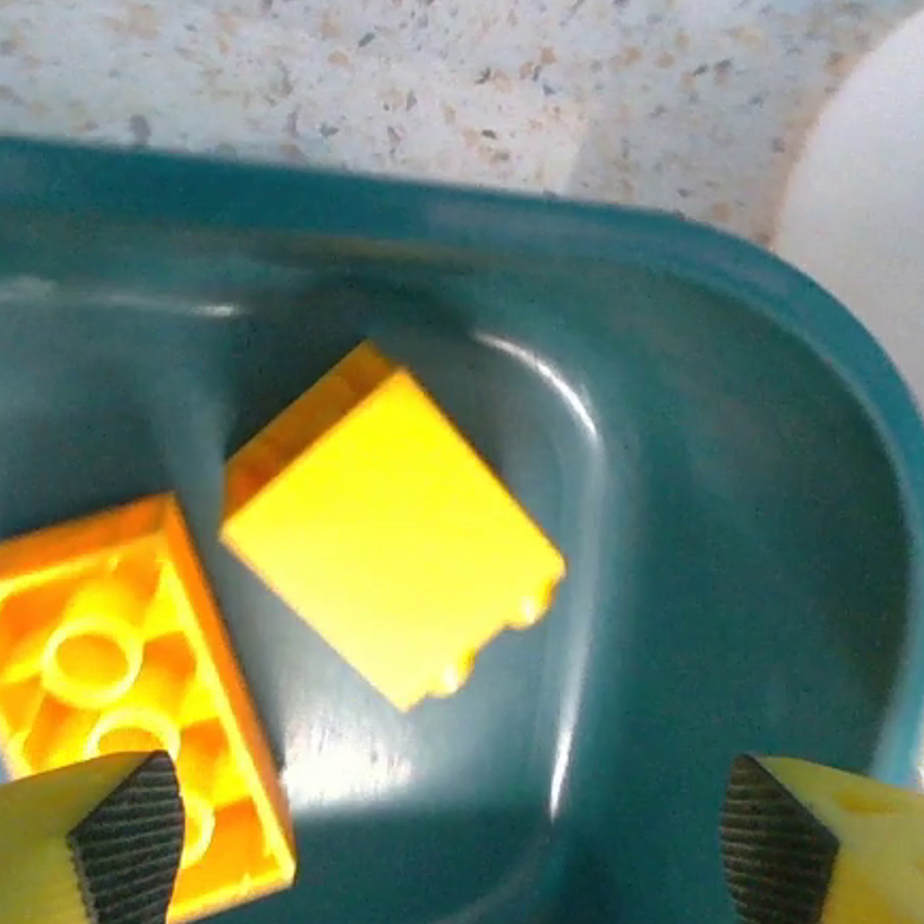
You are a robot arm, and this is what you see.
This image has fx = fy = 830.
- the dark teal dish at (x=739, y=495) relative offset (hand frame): 0.04 meters to the right, 0.02 meters up, 0.04 meters forward
